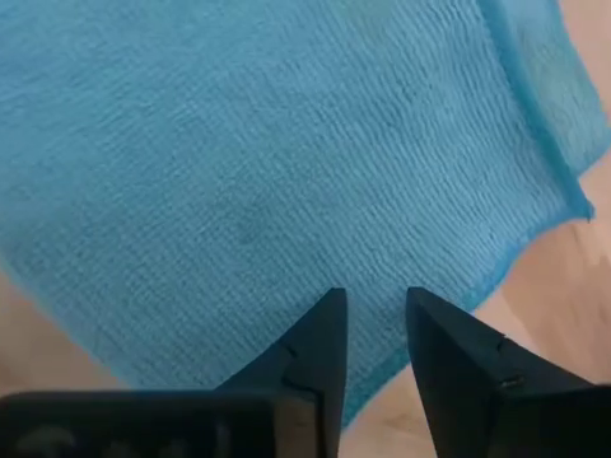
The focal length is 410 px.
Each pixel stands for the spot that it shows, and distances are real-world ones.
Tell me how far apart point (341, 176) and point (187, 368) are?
0.200 feet

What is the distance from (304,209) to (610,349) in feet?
0.46

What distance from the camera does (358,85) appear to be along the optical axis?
10.4 centimetres

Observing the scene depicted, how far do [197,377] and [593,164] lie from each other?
5.67 inches

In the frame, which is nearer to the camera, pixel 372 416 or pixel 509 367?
pixel 509 367

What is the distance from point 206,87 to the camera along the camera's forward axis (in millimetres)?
95

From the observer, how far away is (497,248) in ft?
0.41

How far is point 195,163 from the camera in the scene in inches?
3.82

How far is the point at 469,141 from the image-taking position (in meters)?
0.12

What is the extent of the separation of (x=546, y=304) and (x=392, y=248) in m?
0.07

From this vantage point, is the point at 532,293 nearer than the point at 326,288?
No

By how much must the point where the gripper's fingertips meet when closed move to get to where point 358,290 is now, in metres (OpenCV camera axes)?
(-0.004, -0.002, 0.004)

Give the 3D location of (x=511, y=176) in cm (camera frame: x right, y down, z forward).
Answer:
(6.3, -1.6, 12.2)

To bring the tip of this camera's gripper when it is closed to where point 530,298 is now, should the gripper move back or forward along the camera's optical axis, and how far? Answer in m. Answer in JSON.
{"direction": "forward", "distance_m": 0.029}

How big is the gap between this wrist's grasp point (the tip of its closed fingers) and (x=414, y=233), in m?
0.02

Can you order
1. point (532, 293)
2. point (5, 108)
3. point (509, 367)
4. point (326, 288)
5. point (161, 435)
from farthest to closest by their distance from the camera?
point (532, 293) → point (326, 288) → point (5, 108) → point (509, 367) → point (161, 435)

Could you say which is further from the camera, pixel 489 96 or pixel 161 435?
pixel 489 96

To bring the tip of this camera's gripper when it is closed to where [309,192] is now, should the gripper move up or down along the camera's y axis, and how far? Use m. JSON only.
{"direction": "up", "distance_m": 0.028}

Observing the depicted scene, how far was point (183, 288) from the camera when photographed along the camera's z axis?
100 millimetres

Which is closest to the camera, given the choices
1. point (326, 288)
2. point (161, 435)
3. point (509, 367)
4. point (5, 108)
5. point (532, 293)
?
point (161, 435)

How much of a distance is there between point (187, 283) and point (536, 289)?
0.12 metres

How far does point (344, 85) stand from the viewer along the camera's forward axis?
0.337 ft

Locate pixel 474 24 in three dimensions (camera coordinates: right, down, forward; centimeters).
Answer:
(4.7, -5.7, 11.2)

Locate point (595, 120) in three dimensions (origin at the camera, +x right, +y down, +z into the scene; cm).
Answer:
(9.8, -3.7, 13.2)

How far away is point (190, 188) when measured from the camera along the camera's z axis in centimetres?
9.7

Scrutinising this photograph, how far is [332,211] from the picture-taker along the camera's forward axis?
10.7cm

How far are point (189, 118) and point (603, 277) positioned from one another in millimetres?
154
